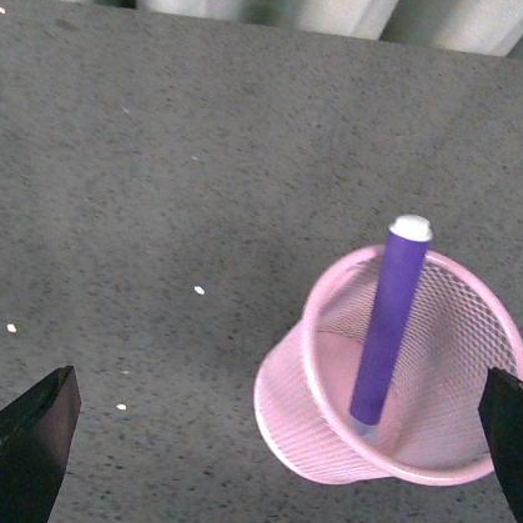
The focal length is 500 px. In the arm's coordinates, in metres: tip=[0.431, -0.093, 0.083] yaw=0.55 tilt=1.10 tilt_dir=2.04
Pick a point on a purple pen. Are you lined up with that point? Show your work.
Purple pen: pixel (411, 232)
Where the gripper would land if lowered vertically: (190, 504)
Error right in the picture ≈ 0.059 m
Error up in the picture ≈ 0.072 m
Picture right, in the arm's axes = (cos(yaw), sin(yaw)) = (cos(0.55), sin(0.55)) = (0.853, 0.523)
Picture up, in the arm's axes = (-sin(yaw), cos(yaw)) = (-0.523, 0.853)
Move = error right · picture right + error up · picture up = 0.059 · (0.853, 0.523) + 0.072 · (-0.523, 0.853) = (0.013, 0.092) m
Target = tip + move = (0.431, -0.093) + (0.013, 0.092) = (0.444, -0.001) m
Length of the move = √(0.013² + 0.092²) = 0.093 m
Lined up (within 0.02 m)? 0.093 ≥ 0.02, so no
